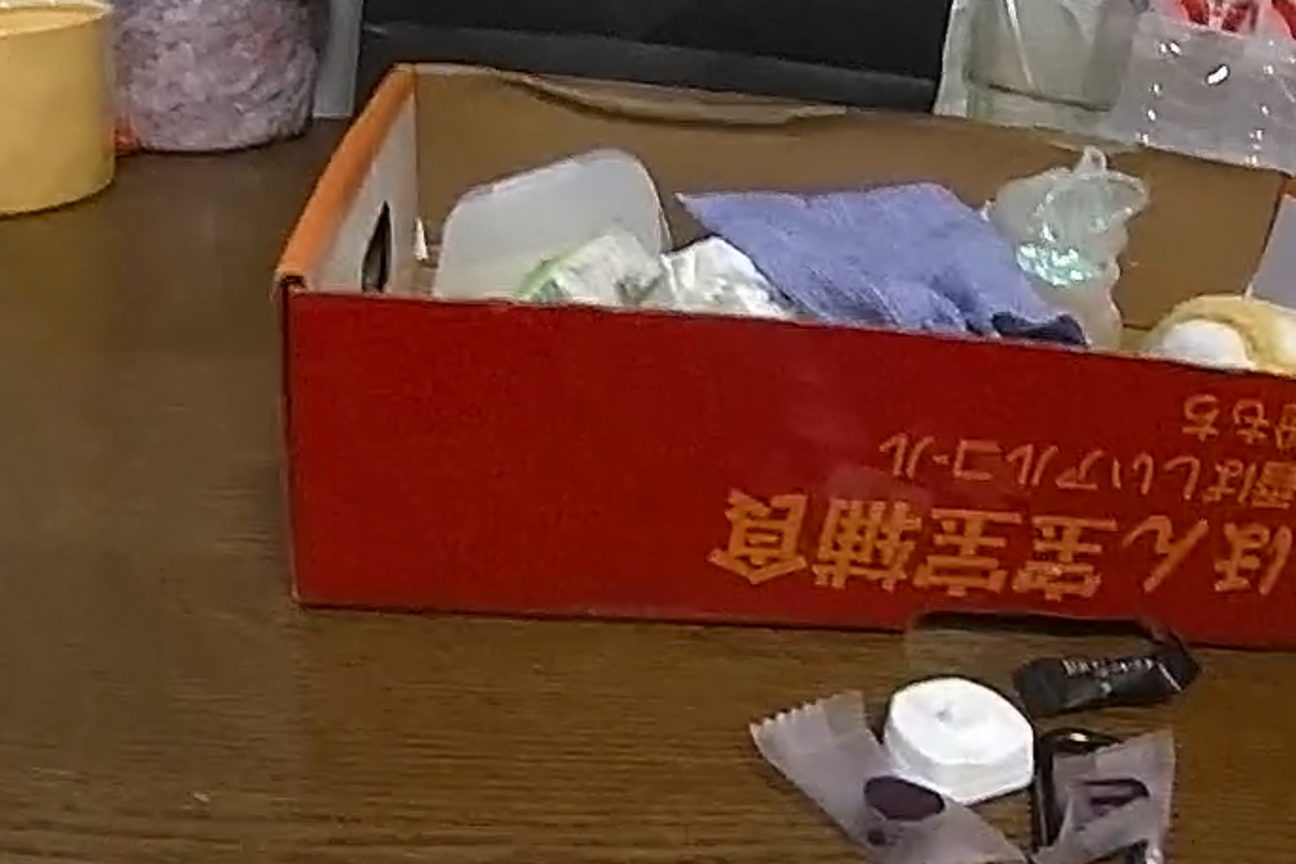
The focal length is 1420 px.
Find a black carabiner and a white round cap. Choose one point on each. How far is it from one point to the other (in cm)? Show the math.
Black carabiner: pixel (1094, 861), depth: about 24.7 cm
White round cap: pixel (956, 742), depth: about 26.3 cm
Difference across the image: about 3.1 cm
Depth difference = 26.3 - 24.7 = 1.6 cm
Total distance = sqrt(difference across the image^2 + depth difference^2) = sqrt(3.1^2 + 1.6^2) = 3.5 cm
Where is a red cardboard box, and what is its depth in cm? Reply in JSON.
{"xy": [914, 520], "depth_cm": 29.2}
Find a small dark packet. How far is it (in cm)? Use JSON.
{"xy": [1103, 681], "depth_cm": 29.3}
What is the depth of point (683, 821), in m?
0.249
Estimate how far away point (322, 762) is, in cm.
25.0
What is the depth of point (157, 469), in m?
0.338
